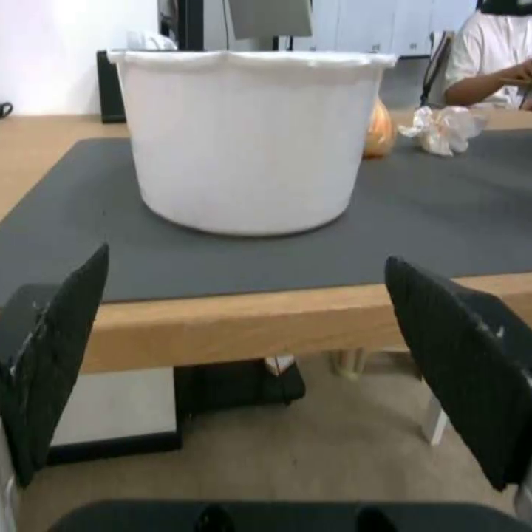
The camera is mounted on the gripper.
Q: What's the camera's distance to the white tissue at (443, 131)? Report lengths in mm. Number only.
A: 465
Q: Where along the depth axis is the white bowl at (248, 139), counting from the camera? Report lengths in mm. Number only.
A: 236
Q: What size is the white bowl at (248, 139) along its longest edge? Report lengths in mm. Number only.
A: 176
